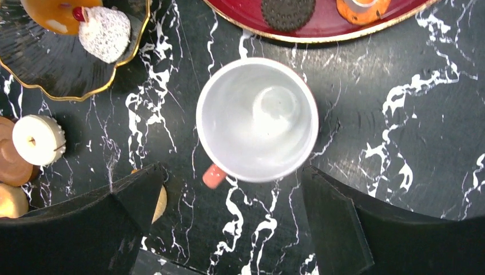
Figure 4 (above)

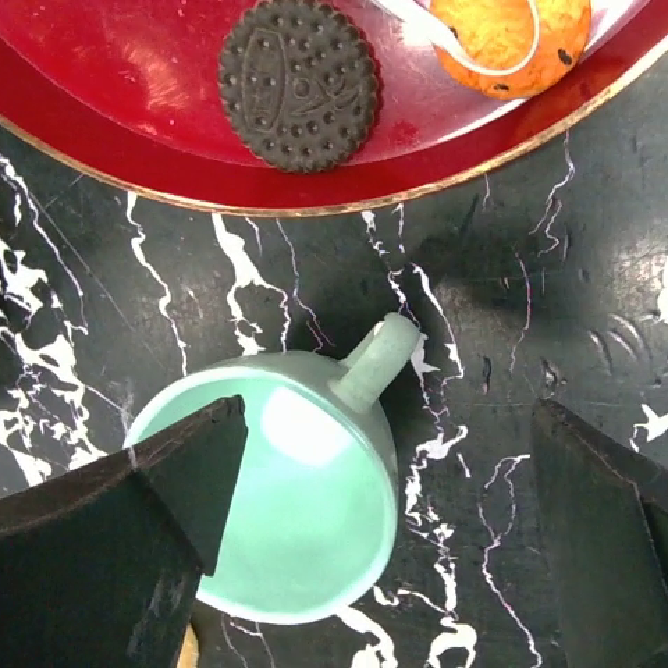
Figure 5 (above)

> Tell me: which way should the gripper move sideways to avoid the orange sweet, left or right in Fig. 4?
right
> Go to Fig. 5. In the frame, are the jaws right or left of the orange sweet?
left
